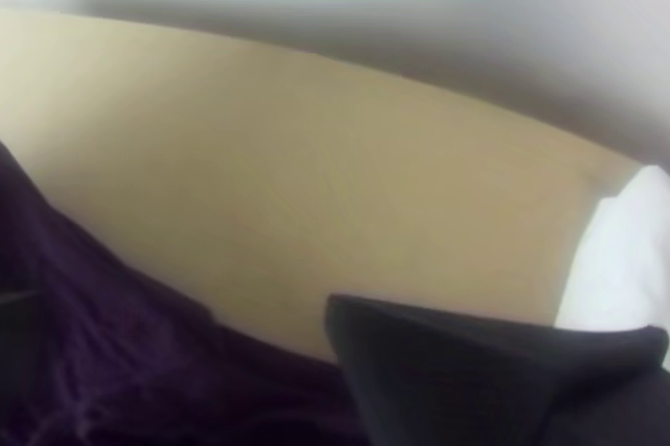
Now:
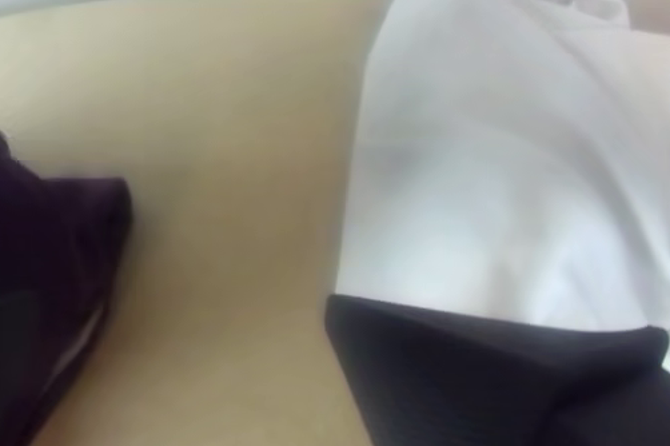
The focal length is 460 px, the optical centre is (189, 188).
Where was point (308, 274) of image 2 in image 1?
hidden
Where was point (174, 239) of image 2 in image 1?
hidden
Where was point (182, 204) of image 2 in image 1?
hidden
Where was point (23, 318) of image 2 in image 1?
on the gripper
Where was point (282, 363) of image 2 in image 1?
out of view
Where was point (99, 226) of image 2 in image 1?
hidden
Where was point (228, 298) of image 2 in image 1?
hidden
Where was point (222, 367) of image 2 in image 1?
out of view
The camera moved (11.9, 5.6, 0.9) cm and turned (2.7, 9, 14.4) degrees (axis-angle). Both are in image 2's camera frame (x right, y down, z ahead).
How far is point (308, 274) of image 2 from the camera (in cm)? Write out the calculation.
Match in image 1: hidden, so can't triangulate
Depth by eye: about 21.2 cm
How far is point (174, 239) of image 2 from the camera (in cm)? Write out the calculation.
Match in image 1: hidden, so can't triangulate
Depth by eye: about 24.1 cm
